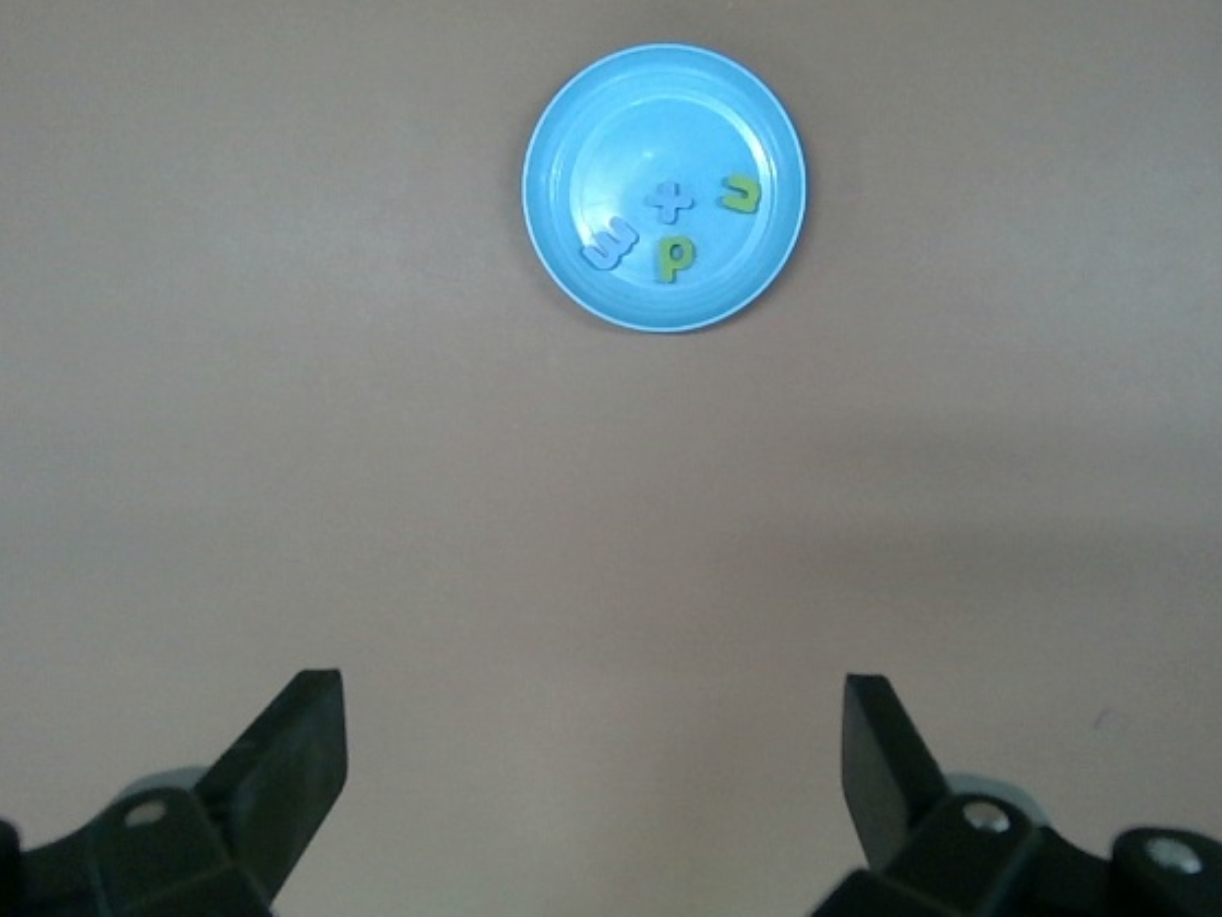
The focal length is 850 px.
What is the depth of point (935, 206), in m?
0.612
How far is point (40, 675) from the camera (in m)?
0.667
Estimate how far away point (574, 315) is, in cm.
62.8
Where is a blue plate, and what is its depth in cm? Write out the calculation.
Pixel: (666, 158)
Edges: (663, 44), (663, 330)
Size in the image = 330 − 44 = 286 px
Real size ≈ 19.9 cm
Depth = focal length × real size / size in the image = 850 × 19.9 / 286 = 59.1 cm
